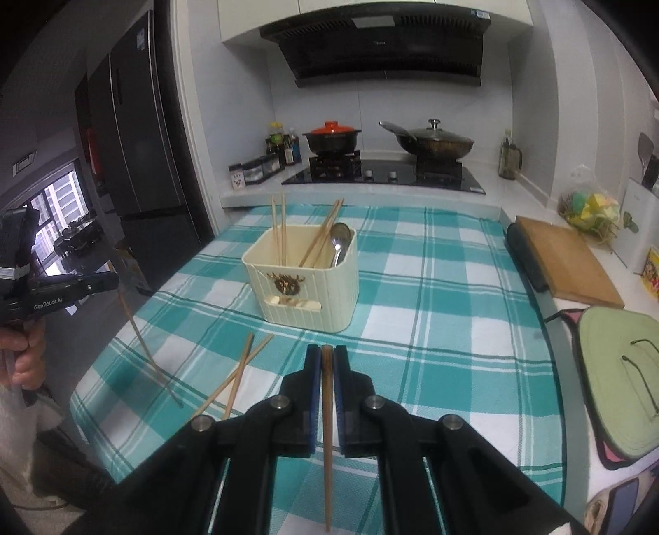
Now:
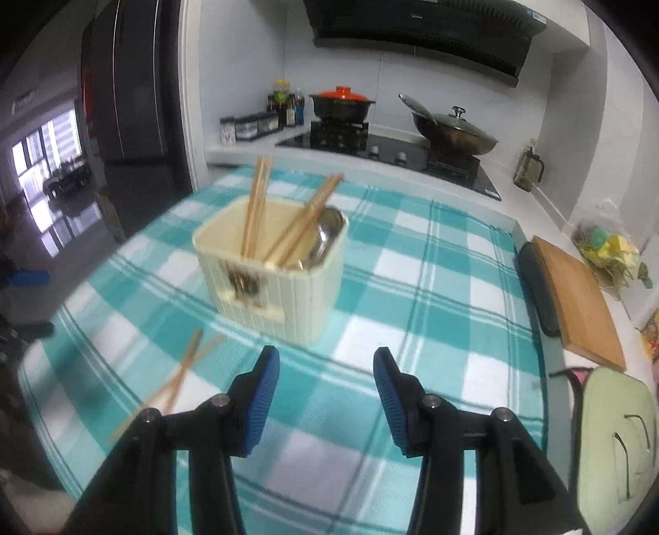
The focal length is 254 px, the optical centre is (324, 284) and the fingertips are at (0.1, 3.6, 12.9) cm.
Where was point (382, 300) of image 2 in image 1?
[393, 291]
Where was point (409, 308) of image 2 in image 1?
[416, 293]
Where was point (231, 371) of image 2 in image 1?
[283, 359]
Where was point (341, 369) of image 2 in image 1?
[370, 343]
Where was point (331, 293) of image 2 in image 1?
[352, 286]
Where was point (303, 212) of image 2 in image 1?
[320, 231]
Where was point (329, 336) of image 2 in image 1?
[356, 322]
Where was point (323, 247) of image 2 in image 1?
[340, 253]
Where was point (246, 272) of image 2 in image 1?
[289, 275]
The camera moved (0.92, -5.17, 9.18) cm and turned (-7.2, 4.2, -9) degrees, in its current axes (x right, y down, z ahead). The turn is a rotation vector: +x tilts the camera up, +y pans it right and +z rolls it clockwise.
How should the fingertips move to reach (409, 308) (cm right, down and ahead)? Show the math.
In image 1: (416, 293)
Lens distortion: small
Corrected for the turn = (416, 293) rotated by (7.2, -4.2, 9) degrees = (396, 274)
Parallax in y = 274 − 308 = -34 px
Pixels from centre = 274 − 284 = -10 px
Depth = (focal length × move down − pixels from centre × move ahead) ÷ parallax = (254 × (-5.17) − (-10) × 9.18) ÷ (-34) = (-1313.18 − (-91.8)) ÷ (-34) = -1221.38 ÷ (-34) = 35.9 cm
Right of the camera ≈ 12.4 cm
Down from the camera ≈ 3.5 cm
Offset = (right, down, depth) − fingertips = (12.4, 3.5, 35.9) − (0.1, 3.6, 12.9) = (12.3, -0.1, 23.0) cm
Would the fingertips close on that exact spot? no
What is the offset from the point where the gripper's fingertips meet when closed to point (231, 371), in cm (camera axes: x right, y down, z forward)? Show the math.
In image 1: (283, 359)
Lens distortion: too large to triangulate
Depth ≈ 27.7 cm
Right of the camera ≈ -11.2 cm
Down from the camera ≈ 10.4 cm
Offset = (right, down, depth) − fingertips = (-11.2, 10.4, 27.7) − (0.1, 3.6, 12.9) = (-11.3, 6.8, 14.8) cm
Would the fingertips close on that exact spot? no
